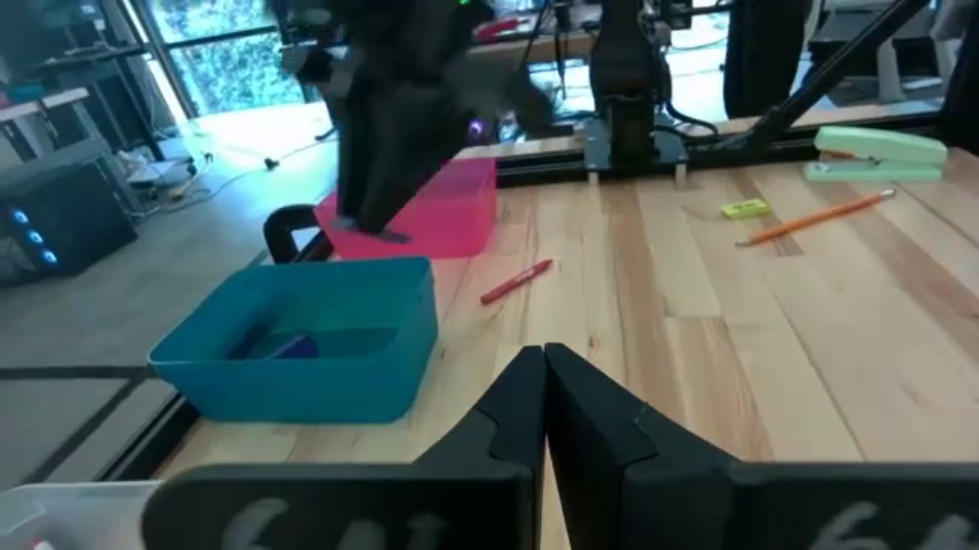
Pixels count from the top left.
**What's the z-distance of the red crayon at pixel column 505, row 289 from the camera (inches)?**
17.9 in

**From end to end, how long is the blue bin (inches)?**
7.8 in

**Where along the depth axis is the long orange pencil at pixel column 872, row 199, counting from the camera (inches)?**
19.2 in

